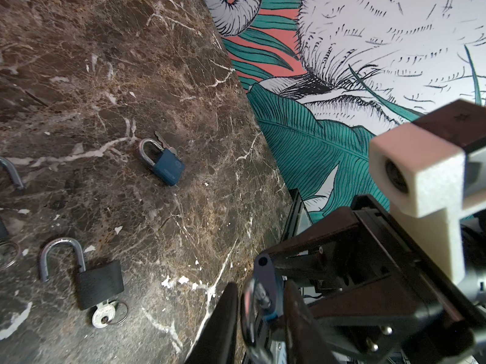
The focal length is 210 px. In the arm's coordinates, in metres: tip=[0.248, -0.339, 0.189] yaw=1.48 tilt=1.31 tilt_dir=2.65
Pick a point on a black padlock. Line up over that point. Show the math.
Black padlock: pixel (99, 283)
Where the gripper would land: (80, 313)
Offset right in the image ≈ 0.001 m
Offset up in the image ≈ 0.021 m
Image right, in the arm's axes = (cos(yaw), sin(yaw)) = (cos(1.48), sin(1.48)) = (0.091, 0.996)
Image up, in the arm's axes = (-sin(yaw), cos(yaw)) = (-0.996, 0.091)
Move = offset right · image right + offset up · image up = 0.001 · (0.091, 0.996) + 0.021 · (-0.996, 0.091) = (-0.021, 0.003) m
Target = tip + move = (0.248, -0.339) + (-0.021, 0.003) = (0.227, -0.336) m
Length of the move = √((-0.021)² + 0.003²) = 0.021 m
Already lined up (within 0.02 m)? 0.021 ≥ 0.02, so no
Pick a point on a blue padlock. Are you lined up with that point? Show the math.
Blue padlock: pixel (169, 167)
Where the gripper would land: (80, 313)
Offset right in the image ≈ 0.028 m
Offset up in the image ≈ 0.154 m
Image right, in the arm's axes = (cos(yaw), sin(yaw)) = (cos(1.48), sin(1.48)) = (0.091, 0.996)
Image up, in the arm's axes = (-sin(yaw), cos(yaw)) = (-0.996, 0.091)
Move = offset right · image right + offset up · image up = 0.028 · (0.091, 0.996) + 0.154 · (-0.996, 0.091) = (-0.151, 0.042) m
Target = tip + move = (0.248, -0.339) + (-0.151, 0.042) = (0.097, -0.297) m
Length of the move = √((-0.151)² + 0.042²) = 0.157 m
Lined up (within 0.02 m)? 0.157 ≥ 0.02, so no
